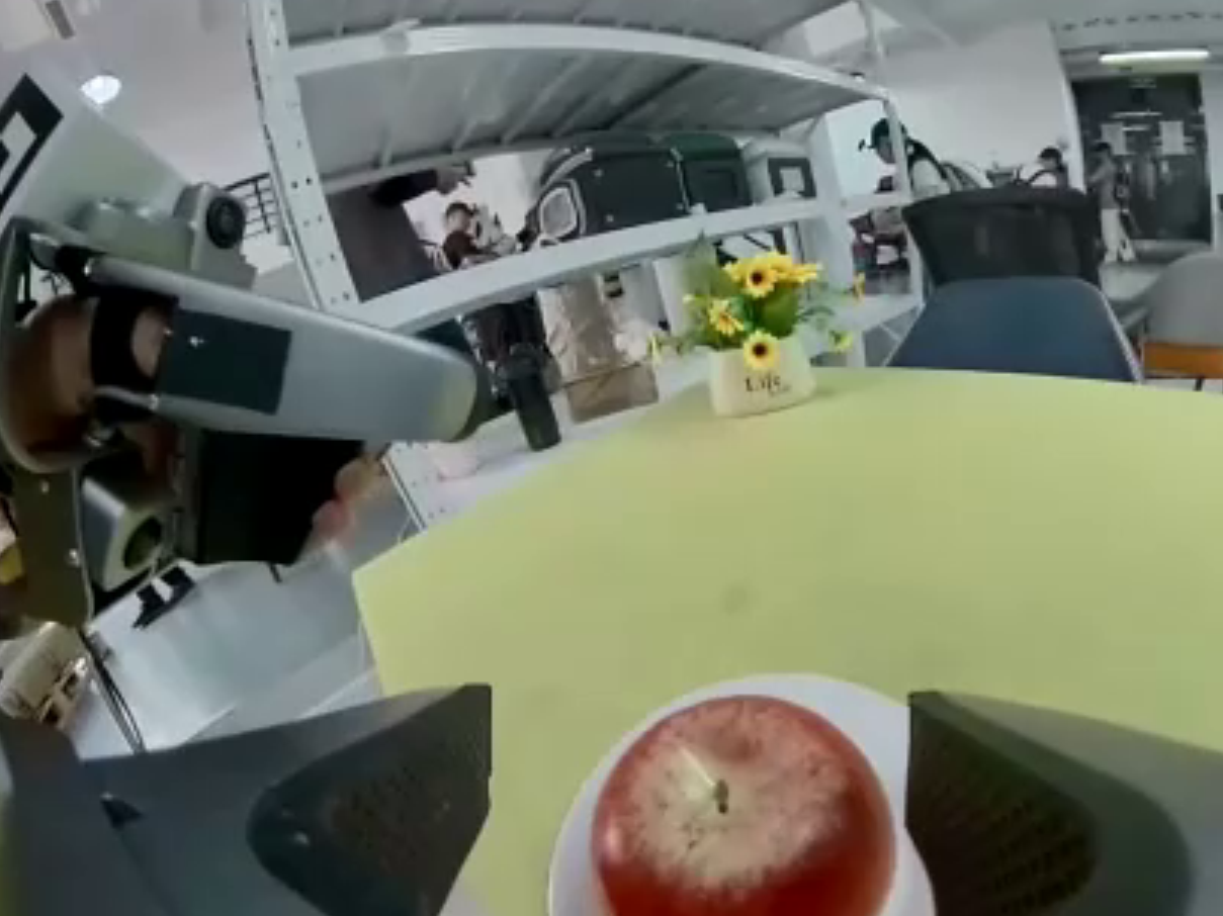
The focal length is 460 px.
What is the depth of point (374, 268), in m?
1.061
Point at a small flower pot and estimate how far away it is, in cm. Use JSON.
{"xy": [741, 389], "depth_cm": 49.8}
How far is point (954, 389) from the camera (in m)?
0.441
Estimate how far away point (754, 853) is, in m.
0.079
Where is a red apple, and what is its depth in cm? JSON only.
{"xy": [741, 829], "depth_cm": 8.4}
